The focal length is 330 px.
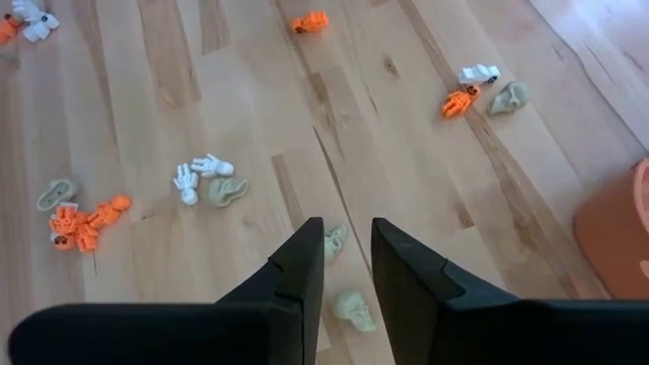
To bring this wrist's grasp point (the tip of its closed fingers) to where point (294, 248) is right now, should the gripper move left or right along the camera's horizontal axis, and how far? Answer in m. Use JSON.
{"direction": "left", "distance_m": 0.017}

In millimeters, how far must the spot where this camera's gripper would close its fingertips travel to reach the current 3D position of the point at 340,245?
140

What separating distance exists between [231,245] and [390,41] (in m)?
0.23

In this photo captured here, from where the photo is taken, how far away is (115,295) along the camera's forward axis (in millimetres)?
260

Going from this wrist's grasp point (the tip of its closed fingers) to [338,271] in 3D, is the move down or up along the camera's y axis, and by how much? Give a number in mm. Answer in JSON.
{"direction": "down", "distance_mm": 50}

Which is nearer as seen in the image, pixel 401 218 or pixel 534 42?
pixel 401 218

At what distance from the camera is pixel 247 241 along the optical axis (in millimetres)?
261

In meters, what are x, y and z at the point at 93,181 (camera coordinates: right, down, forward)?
(-0.204, 0.001, 0.292)

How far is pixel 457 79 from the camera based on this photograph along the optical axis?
0.28m

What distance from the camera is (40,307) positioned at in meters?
0.26

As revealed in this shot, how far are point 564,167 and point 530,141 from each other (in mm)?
31

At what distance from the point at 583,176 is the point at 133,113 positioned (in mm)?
388

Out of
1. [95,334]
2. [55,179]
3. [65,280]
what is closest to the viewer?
[95,334]

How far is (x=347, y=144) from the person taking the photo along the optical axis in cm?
27.6

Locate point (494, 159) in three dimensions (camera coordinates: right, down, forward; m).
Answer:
(0.137, -0.016, 0.259)

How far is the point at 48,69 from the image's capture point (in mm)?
337

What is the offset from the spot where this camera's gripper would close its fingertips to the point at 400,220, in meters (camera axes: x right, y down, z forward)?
(0.050, 0.012, 0.144)

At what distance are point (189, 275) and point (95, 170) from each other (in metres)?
0.14

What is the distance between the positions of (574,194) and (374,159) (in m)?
0.15

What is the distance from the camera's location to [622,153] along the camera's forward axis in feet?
0.82

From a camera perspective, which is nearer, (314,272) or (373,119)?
(314,272)

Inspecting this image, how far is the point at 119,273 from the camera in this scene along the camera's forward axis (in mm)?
265

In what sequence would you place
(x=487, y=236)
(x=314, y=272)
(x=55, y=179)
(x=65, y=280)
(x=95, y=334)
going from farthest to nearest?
(x=55, y=179)
(x=65, y=280)
(x=487, y=236)
(x=314, y=272)
(x=95, y=334)

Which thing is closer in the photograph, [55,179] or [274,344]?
[274,344]

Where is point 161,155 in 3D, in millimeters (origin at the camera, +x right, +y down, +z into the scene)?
(-143, -22, 293)

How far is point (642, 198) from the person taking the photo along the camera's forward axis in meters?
0.17

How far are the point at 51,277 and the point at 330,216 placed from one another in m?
0.24
